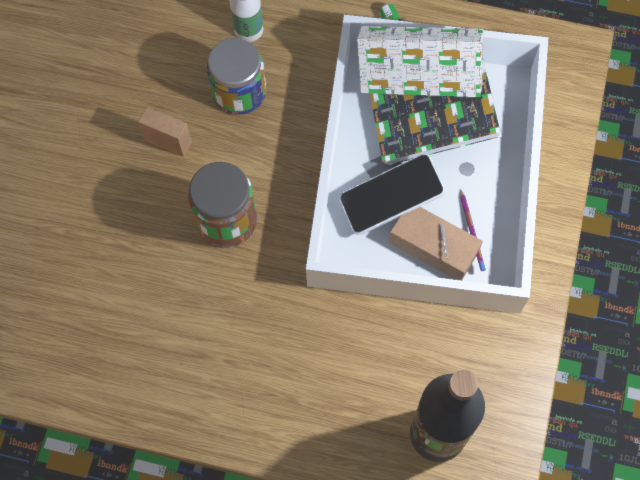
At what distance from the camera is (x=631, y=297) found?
2.307 m

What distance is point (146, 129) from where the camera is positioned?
1535 mm

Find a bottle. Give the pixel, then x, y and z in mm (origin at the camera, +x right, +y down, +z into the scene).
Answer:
(447, 416), at (145, 201, 1211)

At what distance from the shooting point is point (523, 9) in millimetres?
2563

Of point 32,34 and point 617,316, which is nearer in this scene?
point 32,34

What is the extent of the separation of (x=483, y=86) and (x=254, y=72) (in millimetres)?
329

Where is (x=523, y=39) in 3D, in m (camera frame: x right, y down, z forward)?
(0.297, -0.292, 1.549)

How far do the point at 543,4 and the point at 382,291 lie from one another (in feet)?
4.414

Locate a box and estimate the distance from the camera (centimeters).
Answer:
(421, 61), 148.5 centimeters

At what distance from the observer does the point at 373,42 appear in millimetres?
1481

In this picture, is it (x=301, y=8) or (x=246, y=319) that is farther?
(x=301, y=8)

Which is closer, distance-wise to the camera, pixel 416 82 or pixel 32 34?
pixel 416 82

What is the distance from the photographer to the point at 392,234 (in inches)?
58.31

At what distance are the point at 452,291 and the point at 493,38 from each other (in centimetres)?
39.0

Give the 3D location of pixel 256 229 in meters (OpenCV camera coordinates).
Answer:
(-0.091, -0.015, 1.531)

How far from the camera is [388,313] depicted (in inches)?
58.45

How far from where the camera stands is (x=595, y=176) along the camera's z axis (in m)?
2.408

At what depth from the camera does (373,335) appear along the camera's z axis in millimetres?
1474

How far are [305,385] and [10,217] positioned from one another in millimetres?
496
